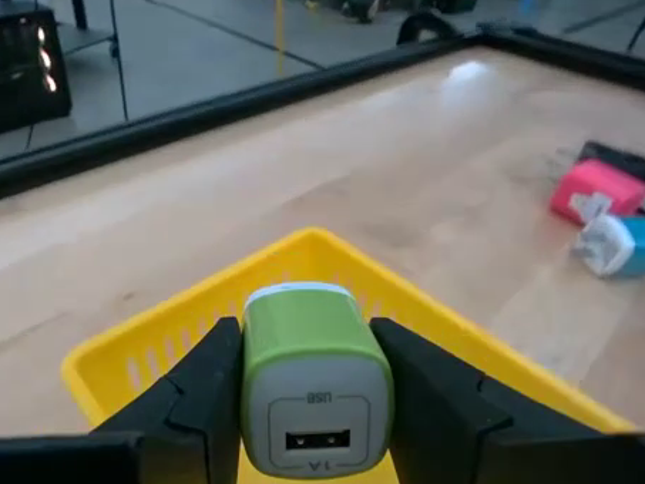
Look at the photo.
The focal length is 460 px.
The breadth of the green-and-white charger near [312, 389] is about 28 mm.
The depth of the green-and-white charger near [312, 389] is 85 mm.
